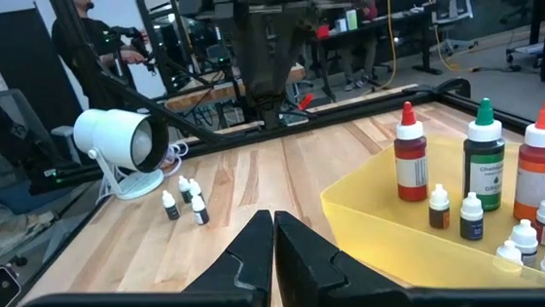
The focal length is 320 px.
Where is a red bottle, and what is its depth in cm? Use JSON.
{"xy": [412, 154], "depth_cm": 36.0}
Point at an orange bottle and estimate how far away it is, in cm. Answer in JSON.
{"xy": [541, 161], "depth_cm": 27.7}
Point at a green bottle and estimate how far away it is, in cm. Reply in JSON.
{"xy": [483, 157], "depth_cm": 31.1}
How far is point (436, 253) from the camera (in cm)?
23.9
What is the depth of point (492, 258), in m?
0.207
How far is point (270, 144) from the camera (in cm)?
71.0
